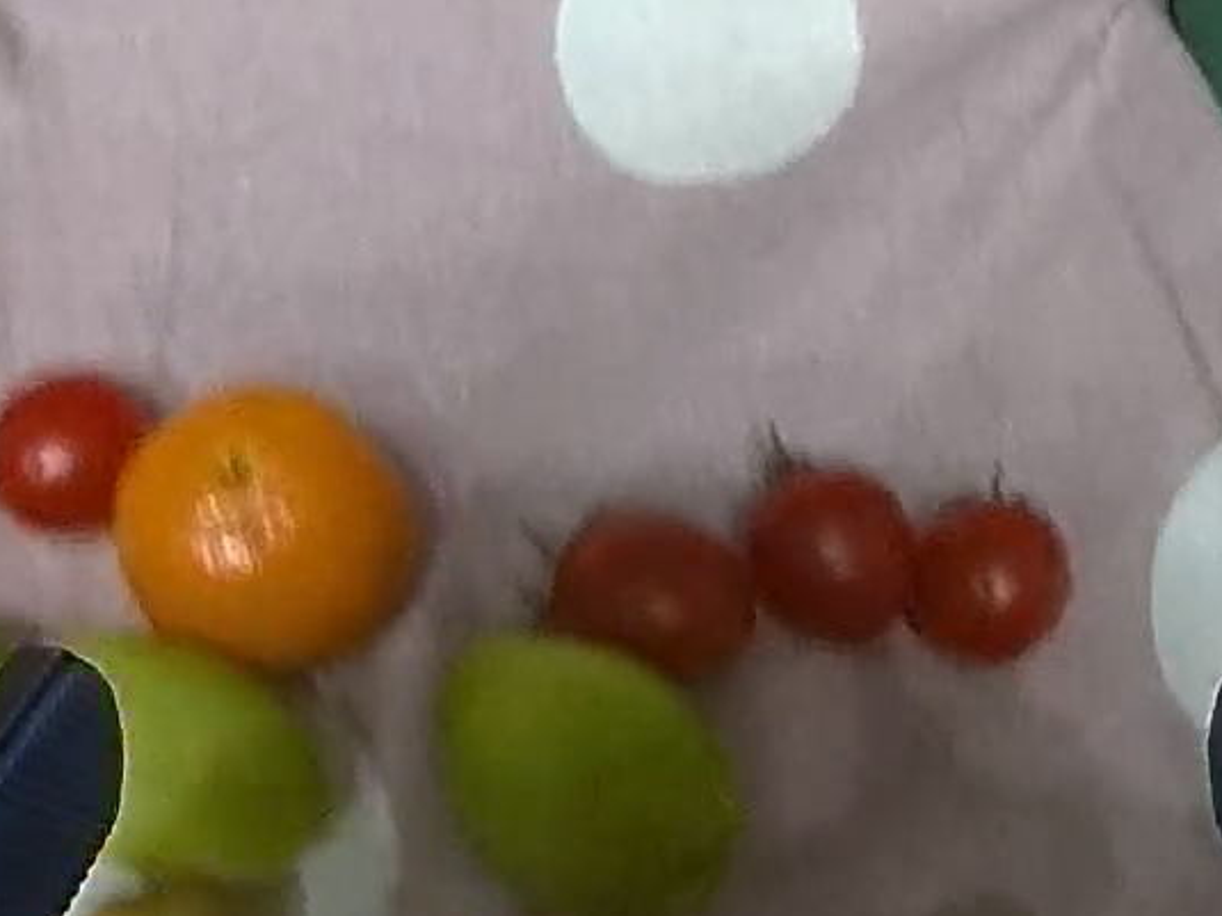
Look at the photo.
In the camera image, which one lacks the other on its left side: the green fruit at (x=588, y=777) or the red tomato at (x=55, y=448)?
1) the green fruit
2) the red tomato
2
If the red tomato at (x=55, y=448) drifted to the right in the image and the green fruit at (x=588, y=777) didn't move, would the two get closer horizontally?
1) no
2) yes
2
